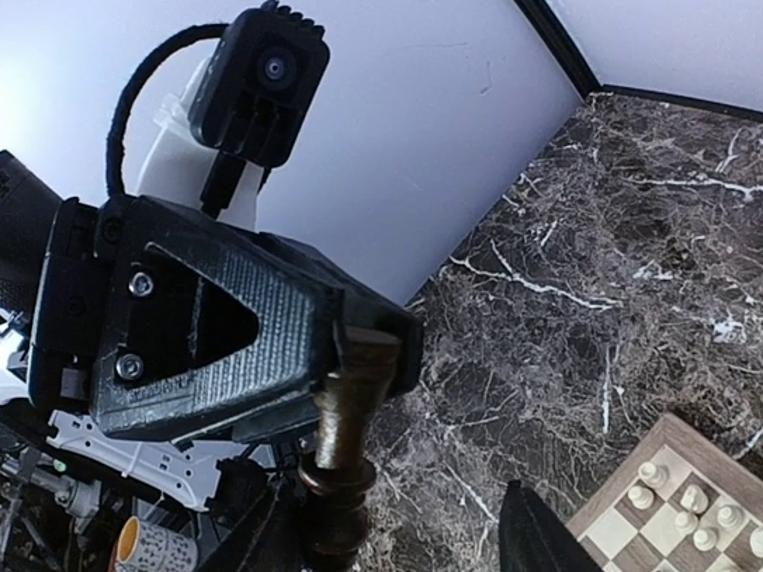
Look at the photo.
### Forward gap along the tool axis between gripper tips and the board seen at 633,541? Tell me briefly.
That'd be 4.4 inches.

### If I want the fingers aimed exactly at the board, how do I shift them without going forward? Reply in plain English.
Needs 6.8 inches to the right and 8.6 inches down to point at the board.

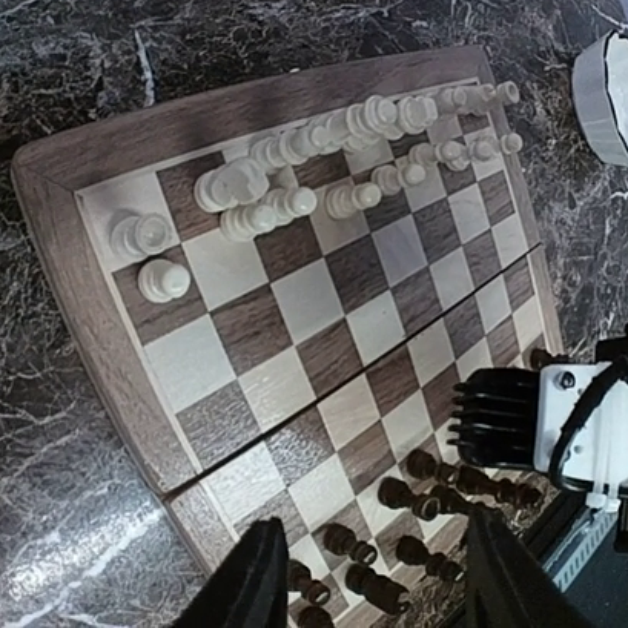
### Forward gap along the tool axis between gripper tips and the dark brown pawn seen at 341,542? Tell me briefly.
That'd be 3.6 inches.

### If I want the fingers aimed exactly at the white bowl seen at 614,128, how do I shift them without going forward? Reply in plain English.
Needs 8.5 inches to the right and 0.9 inches up to point at the white bowl.

